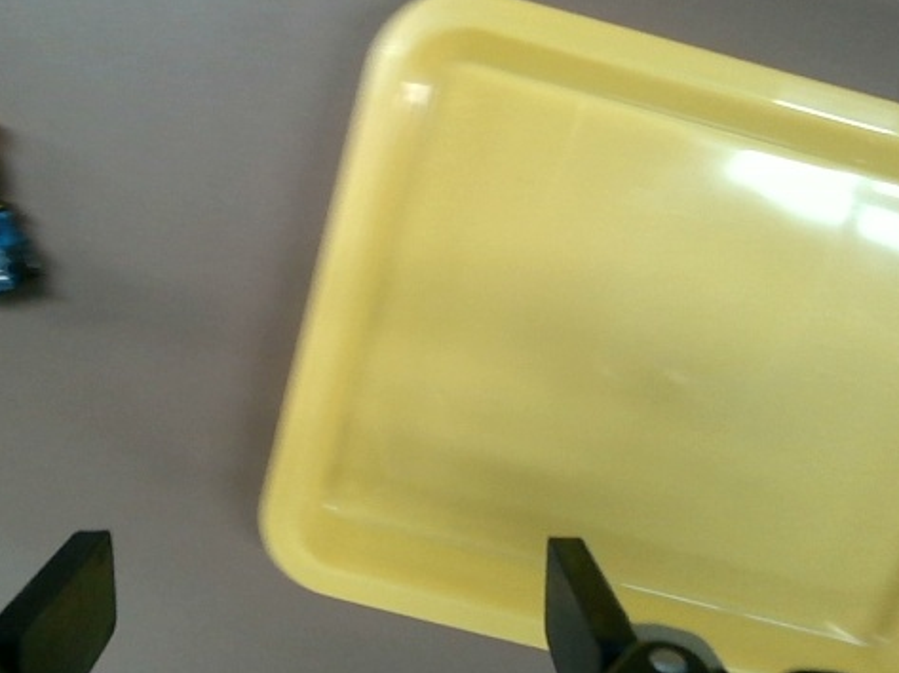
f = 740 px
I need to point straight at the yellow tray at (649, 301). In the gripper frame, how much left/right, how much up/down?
right 13.0cm, then up 3.3cm
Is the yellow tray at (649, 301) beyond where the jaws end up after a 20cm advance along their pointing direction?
no
